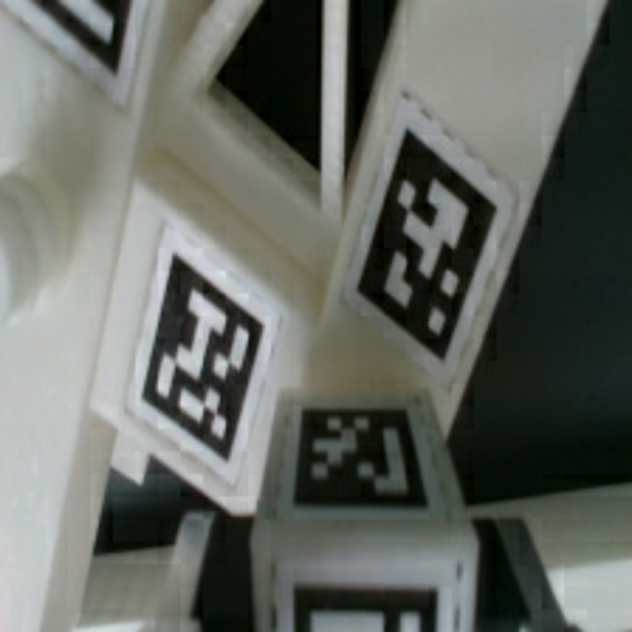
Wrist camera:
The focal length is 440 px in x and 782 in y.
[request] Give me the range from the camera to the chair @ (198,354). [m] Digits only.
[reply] 0.091
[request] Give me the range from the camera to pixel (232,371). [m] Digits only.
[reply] 0.091
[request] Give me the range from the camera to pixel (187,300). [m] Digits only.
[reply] 0.089
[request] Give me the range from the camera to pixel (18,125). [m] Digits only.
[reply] 0.085
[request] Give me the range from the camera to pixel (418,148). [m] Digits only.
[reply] 0.083
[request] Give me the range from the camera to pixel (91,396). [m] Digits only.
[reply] 0.093
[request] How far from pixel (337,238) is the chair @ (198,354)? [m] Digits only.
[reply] 0.032
